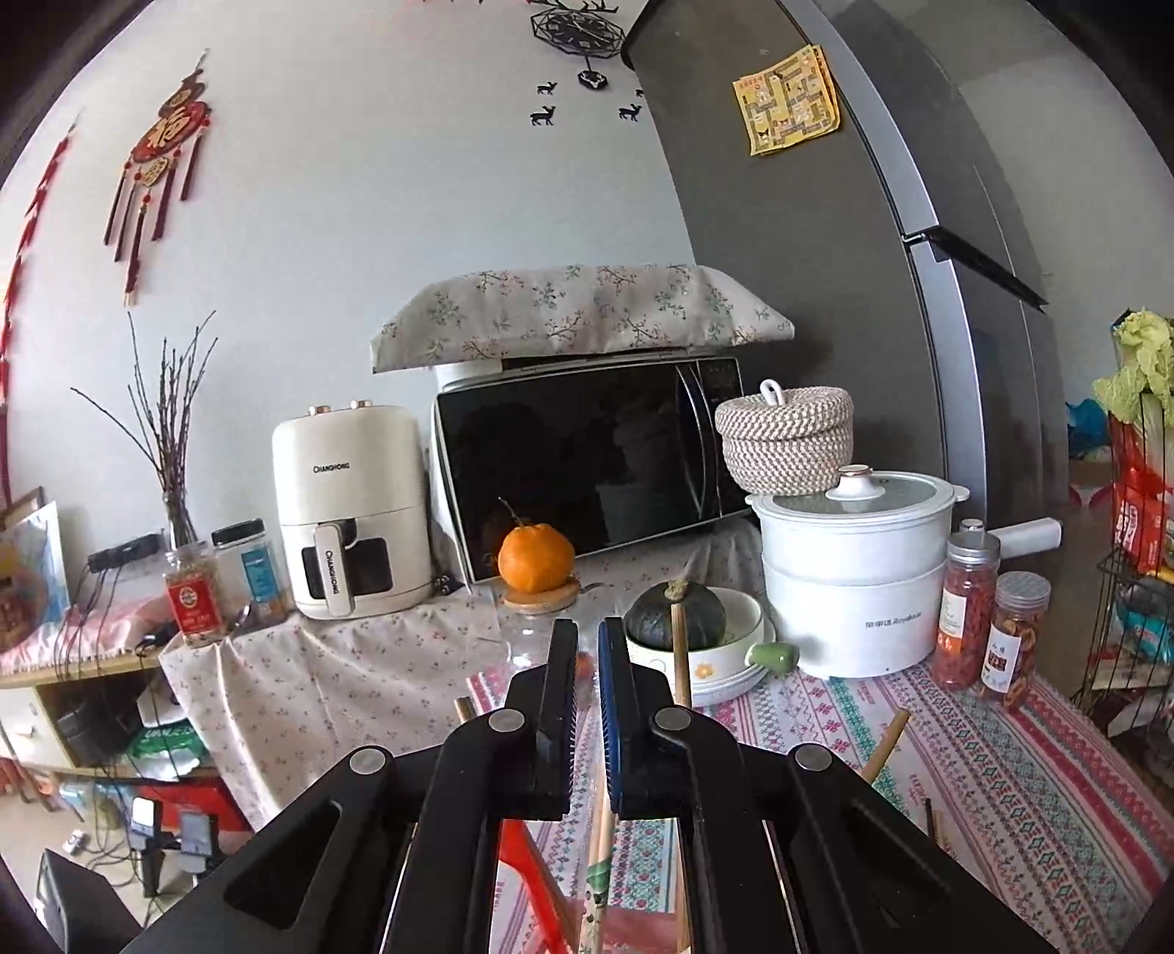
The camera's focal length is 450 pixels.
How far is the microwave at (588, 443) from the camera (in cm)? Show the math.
Physical size: about 25.9 cm
Endpoints: (569, 360), (613, 546)
Size in pixels = sqrt((613 - 569)^2 + (546 - 360)^2) = 191 px
Distance from the camera = focal length * physical size / size in pixels = 450 * 25.9 / 191 = 61.0 cm
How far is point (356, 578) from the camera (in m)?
0.551
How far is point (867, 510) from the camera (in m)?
0.375
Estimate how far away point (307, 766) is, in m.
0.496
